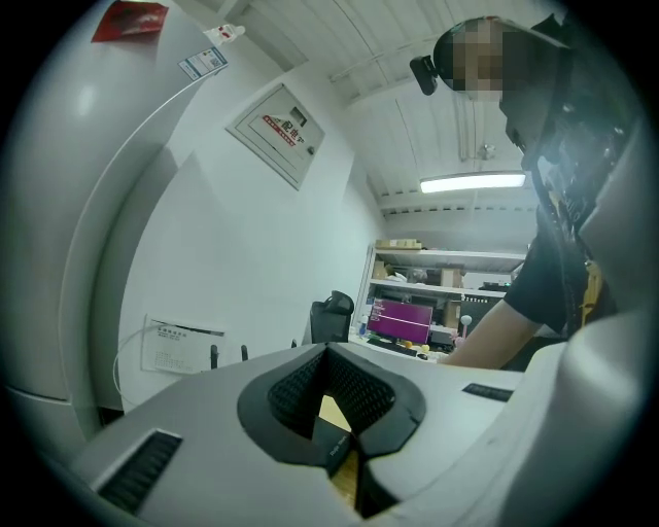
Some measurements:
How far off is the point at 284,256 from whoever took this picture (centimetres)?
78.7
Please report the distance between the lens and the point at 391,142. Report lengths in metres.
1.495
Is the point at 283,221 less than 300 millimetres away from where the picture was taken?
No
